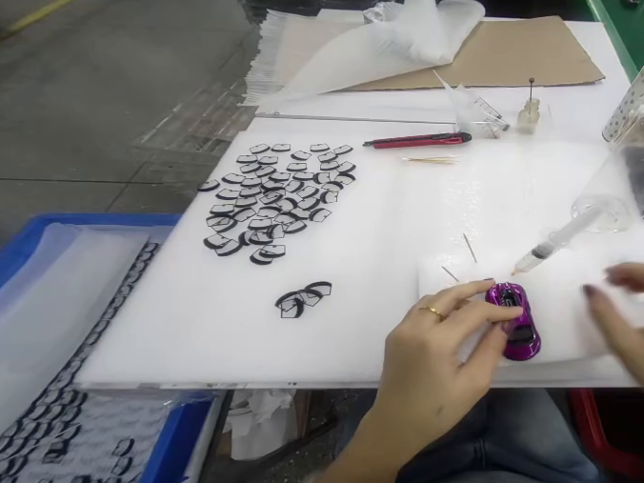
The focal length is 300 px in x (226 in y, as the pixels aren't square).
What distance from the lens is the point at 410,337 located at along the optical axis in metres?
0.172

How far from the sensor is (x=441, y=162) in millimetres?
364

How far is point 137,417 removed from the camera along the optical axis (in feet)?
1.854

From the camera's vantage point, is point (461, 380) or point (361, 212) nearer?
point (461, 380)

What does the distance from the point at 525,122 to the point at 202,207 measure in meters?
0.407

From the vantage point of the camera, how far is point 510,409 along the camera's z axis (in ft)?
1.050

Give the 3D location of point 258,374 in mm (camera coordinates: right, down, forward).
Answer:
(-49, 152, 304)

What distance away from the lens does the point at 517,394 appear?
0.334 meters

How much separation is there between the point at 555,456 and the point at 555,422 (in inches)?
1.90

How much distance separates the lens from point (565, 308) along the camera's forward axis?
0.628 feet

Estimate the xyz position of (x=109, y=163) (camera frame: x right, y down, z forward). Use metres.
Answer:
(-0.891, -0.474, 2.078)

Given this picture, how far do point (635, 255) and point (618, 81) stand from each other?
1.531ft

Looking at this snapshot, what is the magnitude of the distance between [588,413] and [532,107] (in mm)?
909

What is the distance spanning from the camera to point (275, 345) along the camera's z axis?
0.303 m

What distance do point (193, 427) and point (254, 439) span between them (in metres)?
0.346

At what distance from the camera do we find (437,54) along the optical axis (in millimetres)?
498

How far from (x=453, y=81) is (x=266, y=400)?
935mm

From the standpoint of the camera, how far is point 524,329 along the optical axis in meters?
0.177

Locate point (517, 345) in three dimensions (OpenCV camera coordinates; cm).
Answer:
(12.8, 9.9, 17.7)
